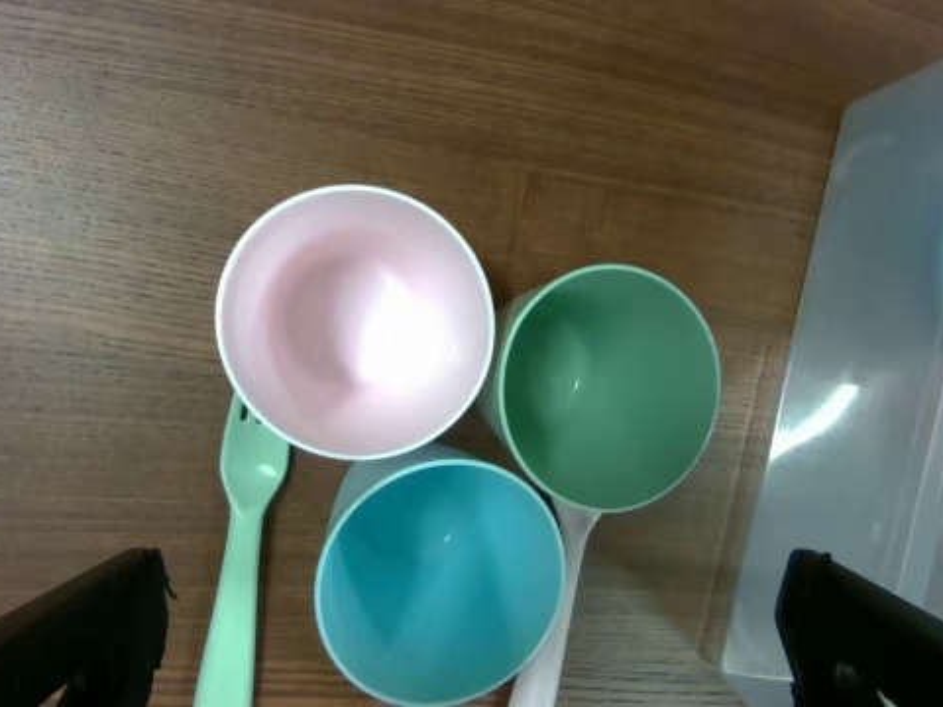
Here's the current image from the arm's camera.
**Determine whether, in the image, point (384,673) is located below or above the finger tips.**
In the image, point (384,673) is below the finger tips.

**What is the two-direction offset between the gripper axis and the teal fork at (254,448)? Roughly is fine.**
Move 9 centimetres to the left and 7 centimetres down.

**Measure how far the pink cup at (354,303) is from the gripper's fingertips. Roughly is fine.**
Around 17 centimetres, I'd say.

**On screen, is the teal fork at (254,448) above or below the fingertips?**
In the camera image, the teal fork at (254,448) is above the fingertips.

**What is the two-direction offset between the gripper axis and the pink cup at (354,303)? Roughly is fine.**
To line the gripper up with the pink cup at (354,303) in its own frame, it should move 5 centimetres to the left and 2 centimetres down.

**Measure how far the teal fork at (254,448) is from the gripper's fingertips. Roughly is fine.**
Around 17 centimetres, I'd say.

